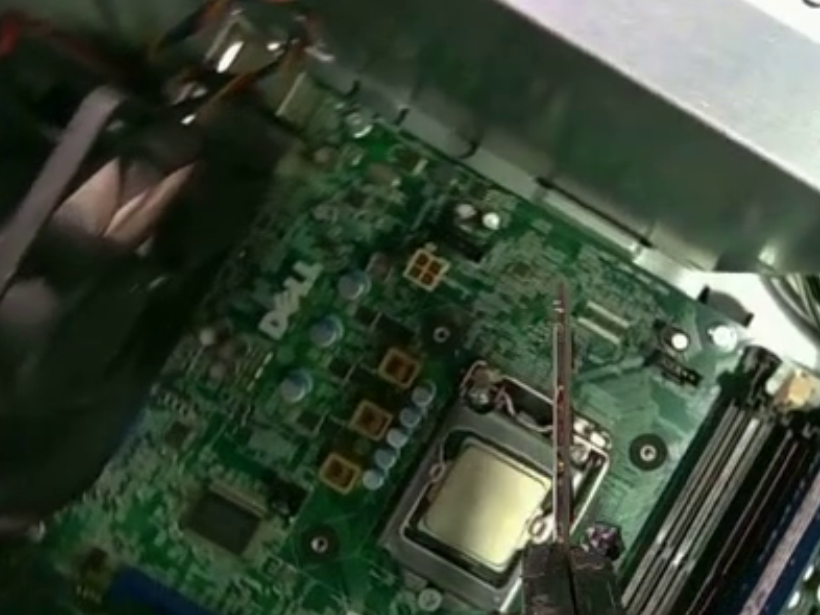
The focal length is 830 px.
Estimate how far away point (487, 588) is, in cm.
25.5
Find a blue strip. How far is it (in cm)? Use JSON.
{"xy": [132, 586], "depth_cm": 24.7}
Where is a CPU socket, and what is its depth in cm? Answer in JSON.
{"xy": [474, 505], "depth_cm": 25.4}
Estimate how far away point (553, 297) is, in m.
0.263
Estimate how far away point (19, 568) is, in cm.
22.9
